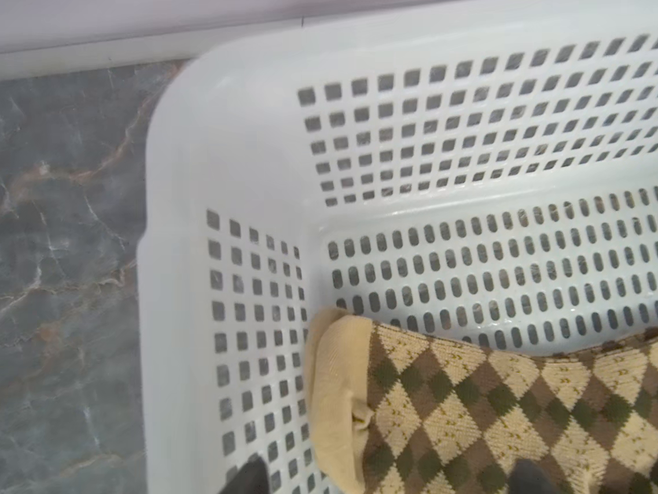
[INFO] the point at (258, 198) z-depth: 18.3 centimeters
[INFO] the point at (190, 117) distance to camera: 15.4 centimeters
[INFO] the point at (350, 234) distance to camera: 23.2 centimeters
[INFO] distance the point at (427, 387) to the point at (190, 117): 15.6 centimeters
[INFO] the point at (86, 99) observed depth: 27.5 centimeters
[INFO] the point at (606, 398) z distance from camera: 18.1 centimeters
